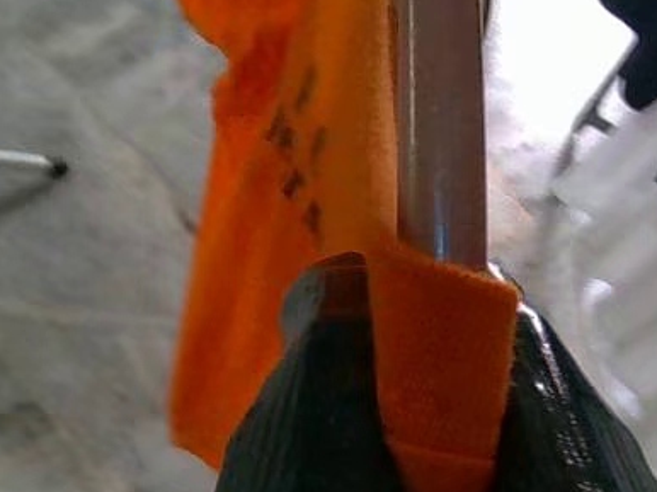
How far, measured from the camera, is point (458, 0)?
0.076 metres

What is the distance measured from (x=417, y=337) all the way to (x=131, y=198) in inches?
36.89

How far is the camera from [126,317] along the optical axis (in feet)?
2.816

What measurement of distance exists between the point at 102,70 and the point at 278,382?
1.116 meters

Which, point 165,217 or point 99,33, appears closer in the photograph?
point 165,217

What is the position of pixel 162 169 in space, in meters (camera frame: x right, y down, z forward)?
(-0.232, -0.106, 0.990)

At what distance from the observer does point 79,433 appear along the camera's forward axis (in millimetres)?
770

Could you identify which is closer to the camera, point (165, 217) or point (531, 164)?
point (165, 217)

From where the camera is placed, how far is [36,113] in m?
1.017

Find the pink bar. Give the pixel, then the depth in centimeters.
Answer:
[438, 125], 7.1 centimeters

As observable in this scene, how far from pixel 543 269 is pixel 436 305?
3.258 ft

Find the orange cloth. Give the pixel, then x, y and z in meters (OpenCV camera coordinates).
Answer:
(441, 363), at (0.010, 0.010, 0.059)

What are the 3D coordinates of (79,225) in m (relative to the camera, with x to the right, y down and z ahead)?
(-0.324, -0.026, 0.920)

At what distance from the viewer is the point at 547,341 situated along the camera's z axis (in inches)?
2.73

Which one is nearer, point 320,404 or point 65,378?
point 320,404

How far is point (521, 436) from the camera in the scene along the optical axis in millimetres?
59

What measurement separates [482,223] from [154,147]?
99.0 cm

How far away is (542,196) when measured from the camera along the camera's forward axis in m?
1.094

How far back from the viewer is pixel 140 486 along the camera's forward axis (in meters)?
0.744
